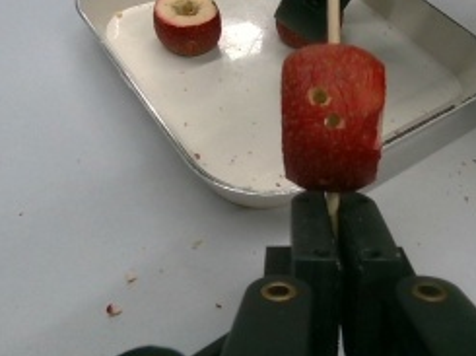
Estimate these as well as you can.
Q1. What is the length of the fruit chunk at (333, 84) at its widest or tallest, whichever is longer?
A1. Maybe 28 mm.

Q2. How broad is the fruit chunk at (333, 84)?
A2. It's about 18 mm across.

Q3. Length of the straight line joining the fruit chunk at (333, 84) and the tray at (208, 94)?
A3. 113 mm

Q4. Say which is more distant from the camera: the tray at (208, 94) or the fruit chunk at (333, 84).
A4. The tray is the farther one.

